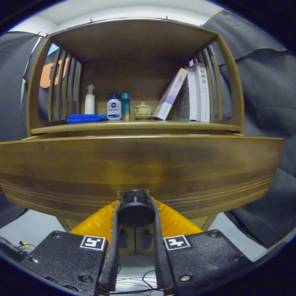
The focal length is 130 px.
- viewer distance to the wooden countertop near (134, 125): 25.3 cm
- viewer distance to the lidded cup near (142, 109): 50.0 cm
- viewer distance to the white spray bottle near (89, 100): 49.8 cm
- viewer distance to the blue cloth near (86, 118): 42.6 cm
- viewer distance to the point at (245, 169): 15.2 cm
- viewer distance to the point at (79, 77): 46.8 cm
